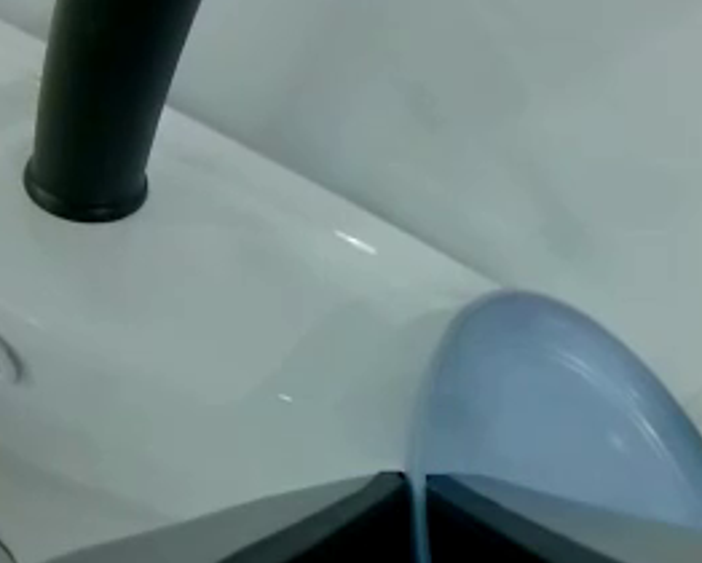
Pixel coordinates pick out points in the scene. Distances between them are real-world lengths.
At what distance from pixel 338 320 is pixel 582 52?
0.592 ft

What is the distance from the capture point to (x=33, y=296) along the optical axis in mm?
115

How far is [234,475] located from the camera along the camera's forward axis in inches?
4.85

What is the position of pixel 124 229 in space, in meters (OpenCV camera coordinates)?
(-0.084, -0.019, 0.143)

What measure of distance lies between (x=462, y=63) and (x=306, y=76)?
79 millimetres

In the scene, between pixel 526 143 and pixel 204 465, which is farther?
pixel 526 143

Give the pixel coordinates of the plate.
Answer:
[561,403]

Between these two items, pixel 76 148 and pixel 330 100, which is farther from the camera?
pixel 330 100

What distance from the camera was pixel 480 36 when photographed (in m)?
0.17

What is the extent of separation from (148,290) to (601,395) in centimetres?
22.4

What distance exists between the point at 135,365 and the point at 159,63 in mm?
92

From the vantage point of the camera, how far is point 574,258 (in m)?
0.24

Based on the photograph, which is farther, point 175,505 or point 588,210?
point 588,210

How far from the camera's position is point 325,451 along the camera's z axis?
0.14 metres

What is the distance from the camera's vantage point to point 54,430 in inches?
3.90

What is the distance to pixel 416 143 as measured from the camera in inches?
8.33

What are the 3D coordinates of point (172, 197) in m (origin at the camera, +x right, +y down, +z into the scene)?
(-0.073, -0.034, 0.161)

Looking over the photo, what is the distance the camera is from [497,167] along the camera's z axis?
0.21m
